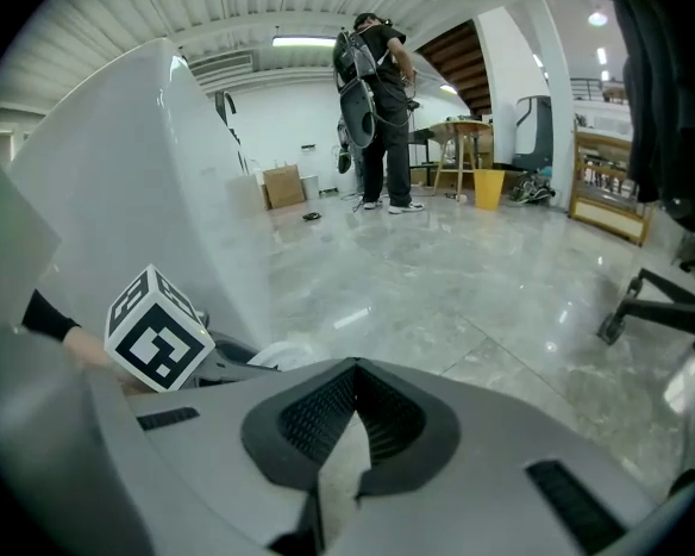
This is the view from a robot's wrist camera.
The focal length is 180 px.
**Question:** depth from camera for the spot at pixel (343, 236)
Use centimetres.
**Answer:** 89.6 centimetres

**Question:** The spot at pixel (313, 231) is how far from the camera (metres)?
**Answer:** 1.072 metres

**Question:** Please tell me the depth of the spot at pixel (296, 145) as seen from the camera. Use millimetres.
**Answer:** 3067 millimetres

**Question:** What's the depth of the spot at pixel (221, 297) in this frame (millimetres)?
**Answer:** 243 millimetres

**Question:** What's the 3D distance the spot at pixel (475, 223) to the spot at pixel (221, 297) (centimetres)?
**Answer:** 109.9 centimetres

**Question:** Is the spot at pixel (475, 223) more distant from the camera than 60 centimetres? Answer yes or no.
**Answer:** Yes

